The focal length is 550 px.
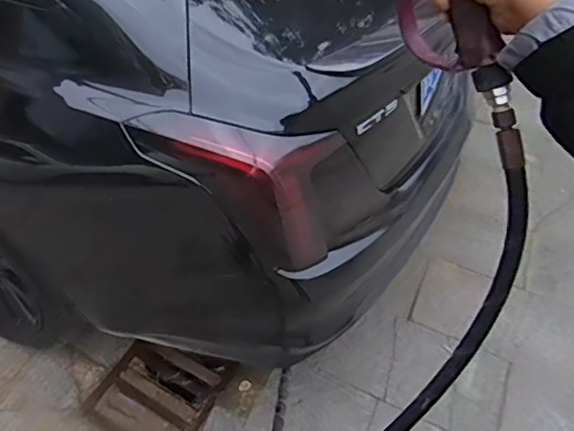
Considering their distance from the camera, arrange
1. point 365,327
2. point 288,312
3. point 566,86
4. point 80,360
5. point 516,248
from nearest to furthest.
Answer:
1. point 566,86
2. point 516,248
3. point 288,312
4. point 80,360
5. point 365,327

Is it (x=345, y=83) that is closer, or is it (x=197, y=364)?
(x=345, y=83)

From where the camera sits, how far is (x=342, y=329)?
4.890 ft

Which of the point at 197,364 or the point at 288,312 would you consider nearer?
the point at 288,312

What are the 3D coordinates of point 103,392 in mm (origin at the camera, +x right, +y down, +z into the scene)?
(-553, 528, 1638)

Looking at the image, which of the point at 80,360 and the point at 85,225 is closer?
the point at 85,225

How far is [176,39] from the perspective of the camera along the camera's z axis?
45.04 inches

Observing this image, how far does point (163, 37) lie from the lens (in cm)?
114.8

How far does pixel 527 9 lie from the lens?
0.48 meters

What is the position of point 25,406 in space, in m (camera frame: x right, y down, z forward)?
(-0.782, 0.571, 1.599)

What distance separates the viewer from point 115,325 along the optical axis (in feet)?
4.65

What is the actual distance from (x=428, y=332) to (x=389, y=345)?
14.8 cm

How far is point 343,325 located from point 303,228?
455 millimetres

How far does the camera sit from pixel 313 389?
171.8 cm

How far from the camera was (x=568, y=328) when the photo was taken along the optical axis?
1972 millimetres

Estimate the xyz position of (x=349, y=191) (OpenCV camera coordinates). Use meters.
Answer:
(0.125, -0.054, 1.223)

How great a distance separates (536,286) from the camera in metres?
2.09

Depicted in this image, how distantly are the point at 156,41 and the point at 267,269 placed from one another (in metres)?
0.54

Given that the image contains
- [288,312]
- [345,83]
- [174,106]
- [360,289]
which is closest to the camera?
[174,106]

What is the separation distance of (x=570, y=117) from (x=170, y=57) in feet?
2.78

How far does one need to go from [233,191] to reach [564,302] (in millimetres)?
1466

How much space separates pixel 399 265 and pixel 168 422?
31.33 inches

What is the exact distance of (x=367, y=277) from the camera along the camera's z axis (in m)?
1.53
